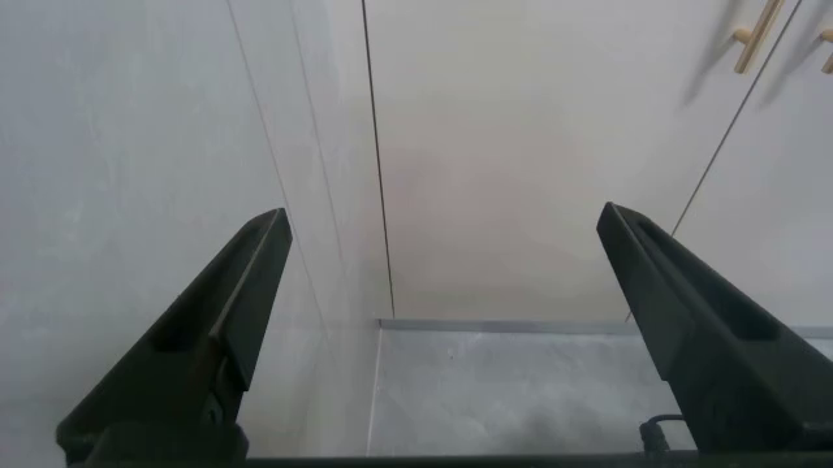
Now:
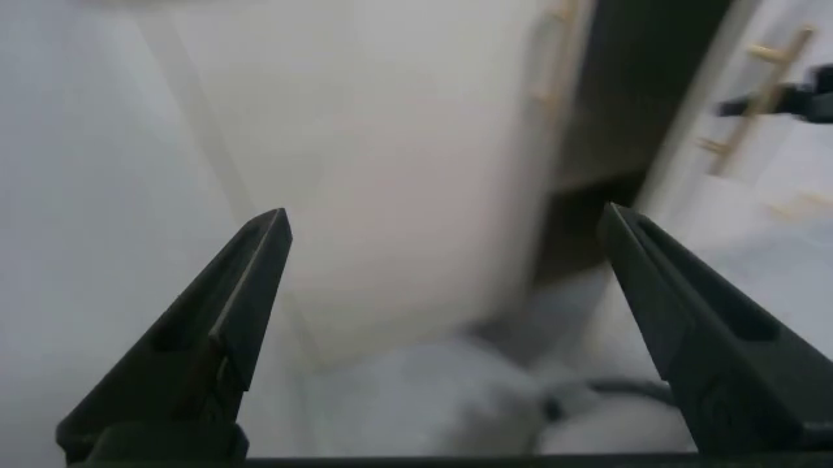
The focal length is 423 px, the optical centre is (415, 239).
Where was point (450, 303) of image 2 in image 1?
[551, 288]
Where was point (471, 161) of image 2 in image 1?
[627, 102]
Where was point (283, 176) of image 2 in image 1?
[420, 65]
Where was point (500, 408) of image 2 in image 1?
[577, 428]
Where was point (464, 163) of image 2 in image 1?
[617, 101]
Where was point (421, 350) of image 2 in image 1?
[501, 341]
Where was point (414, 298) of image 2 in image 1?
[513, 267]
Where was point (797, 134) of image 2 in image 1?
out of view
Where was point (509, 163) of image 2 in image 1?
[671, 116]
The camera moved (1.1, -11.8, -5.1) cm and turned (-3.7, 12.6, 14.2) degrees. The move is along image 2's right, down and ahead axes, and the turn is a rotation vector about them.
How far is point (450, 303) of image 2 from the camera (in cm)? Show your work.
Same point in image 1: (551, 288)
Lens distortion: small
Without the rotation = (551, 288) rotated by (3.7, -12.6, -14.2) degrees = (458, 237)
Parallax in y = 237 - 303 = -66 px
Pixels from centre = 237 - 239 = -2 px
Depth = (focal length × move down - pixels from centre × move ahead) / parallax = (423 × (-11.8) - (-2) × (-5.1)) / (-66) = (-4991.4 - 10.2) / (-66) = -5001.6 / (-66) = 75.8 cm
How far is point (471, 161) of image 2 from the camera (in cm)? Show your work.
Same point in image 1: (627, 102)
Lens distortion: small
Without the rotation = (627, 102) rotated by (3.7, -12.6, -14.2) degrees = (485, 47)
Parallax in y = 47 - 161 = -114 px
Pixels from centre = 47 - 239 = -192 px
Depth = (focal length × move down - pixels from centre × move ahead) / parallax = (423 × (-11.8) - (-192) × (-5.1)) / (-114) = (-4991.4 - 979.2) / (-114) = -5970.6 / (-114) = 52.4 cm
